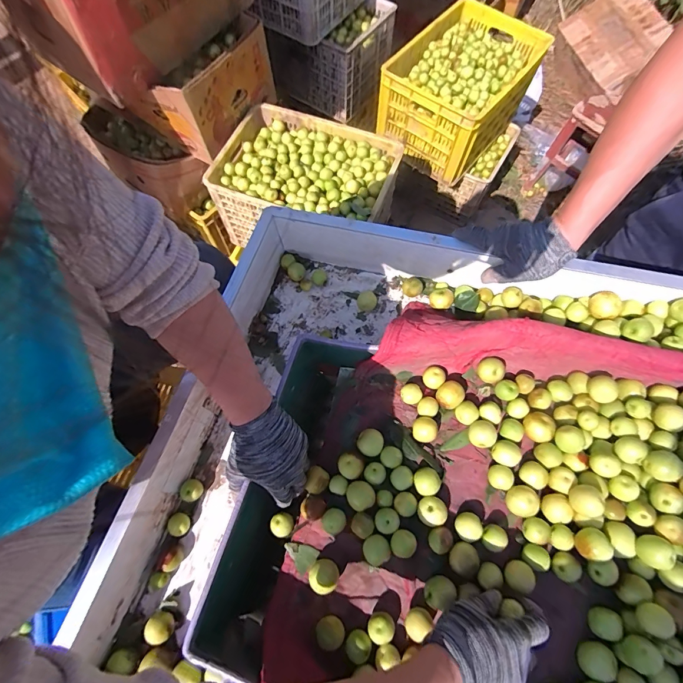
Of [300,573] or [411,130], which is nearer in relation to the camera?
[300,573]

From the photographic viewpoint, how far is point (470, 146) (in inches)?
47.73

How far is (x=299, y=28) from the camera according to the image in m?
1.172

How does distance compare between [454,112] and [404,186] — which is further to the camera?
[404,186]

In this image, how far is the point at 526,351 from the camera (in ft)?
1.670

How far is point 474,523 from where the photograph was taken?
0.458m

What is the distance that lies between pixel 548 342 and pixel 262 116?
41.63 inches

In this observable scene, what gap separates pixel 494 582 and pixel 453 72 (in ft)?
4.869

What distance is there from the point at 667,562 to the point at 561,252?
0.376 m

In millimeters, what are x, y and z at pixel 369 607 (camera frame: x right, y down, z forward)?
(35, 332, 451)

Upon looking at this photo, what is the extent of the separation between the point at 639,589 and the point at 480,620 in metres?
0.214

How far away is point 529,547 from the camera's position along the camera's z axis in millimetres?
447

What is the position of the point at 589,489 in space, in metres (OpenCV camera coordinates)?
(0.301, 0.180, 0.439)

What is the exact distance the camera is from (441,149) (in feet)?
4.150

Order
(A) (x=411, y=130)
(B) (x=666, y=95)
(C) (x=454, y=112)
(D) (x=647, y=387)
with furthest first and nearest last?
1. (A) (x=411, y=130)
2. (C) (x=454, y=112)
3. (D) (x=647, y=387)
4. (B) (x=666, y=95)

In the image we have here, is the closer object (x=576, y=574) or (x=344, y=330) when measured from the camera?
(x=576, y=574)

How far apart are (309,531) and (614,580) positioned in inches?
14.58

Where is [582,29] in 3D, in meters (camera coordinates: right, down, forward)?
(1.263, -1.638, 1.900)

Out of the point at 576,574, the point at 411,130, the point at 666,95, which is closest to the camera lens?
the point at 666,95

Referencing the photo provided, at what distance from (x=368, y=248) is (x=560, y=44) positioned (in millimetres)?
2379

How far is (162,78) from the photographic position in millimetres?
894

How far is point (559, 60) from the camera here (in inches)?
81.56

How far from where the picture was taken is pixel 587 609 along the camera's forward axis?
42.9cm
